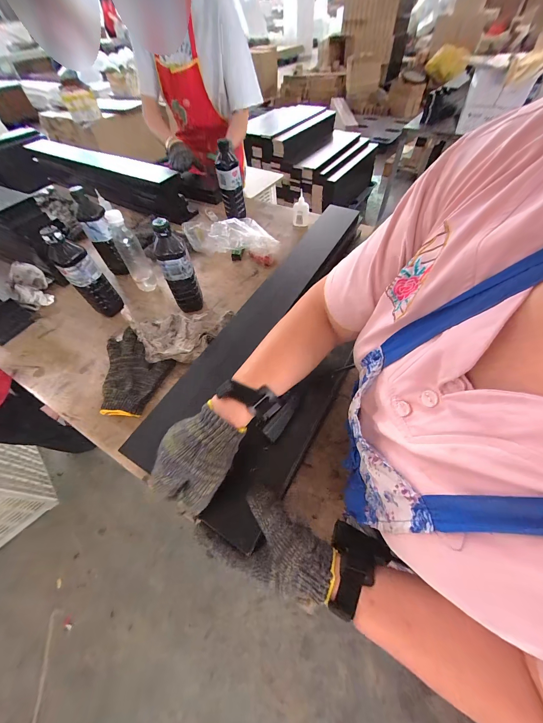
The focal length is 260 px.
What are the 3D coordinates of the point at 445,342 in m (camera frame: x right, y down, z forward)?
(0.120, -0.013, 0.177)

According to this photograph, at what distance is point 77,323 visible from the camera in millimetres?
622

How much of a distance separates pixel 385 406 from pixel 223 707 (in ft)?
3.753

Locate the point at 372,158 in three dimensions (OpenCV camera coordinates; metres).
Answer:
(0.828, -1.674, 2.108)

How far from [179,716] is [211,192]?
5.333ft

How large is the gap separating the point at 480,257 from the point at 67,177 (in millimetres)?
1418

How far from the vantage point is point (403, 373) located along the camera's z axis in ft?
0.712

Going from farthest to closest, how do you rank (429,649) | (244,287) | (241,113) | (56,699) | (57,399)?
1. (241,113)
2. (56,699)
3. (244,287)
4. (57,399)
5. (429,649)

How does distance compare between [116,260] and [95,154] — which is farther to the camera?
[95,154]

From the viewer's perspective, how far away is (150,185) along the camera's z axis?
2.574ft

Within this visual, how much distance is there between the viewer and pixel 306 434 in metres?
0.447

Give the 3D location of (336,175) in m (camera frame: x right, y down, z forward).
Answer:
(0.491, -1.417, 1.948)

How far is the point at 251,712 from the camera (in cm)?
75.1

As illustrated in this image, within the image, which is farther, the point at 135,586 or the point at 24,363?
the point at 135,586

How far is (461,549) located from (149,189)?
103.8 centimetres

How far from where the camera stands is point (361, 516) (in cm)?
29.6

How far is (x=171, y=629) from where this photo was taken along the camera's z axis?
87.2 cm

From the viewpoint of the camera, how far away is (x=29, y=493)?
0.960 m

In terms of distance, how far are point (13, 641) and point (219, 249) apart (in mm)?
1443

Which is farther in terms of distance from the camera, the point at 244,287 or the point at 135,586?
the point at 135,586

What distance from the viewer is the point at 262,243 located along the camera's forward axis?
0.700 meters

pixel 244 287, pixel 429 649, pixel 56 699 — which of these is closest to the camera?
pixel 429 649

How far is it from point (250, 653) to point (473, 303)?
3.913ft
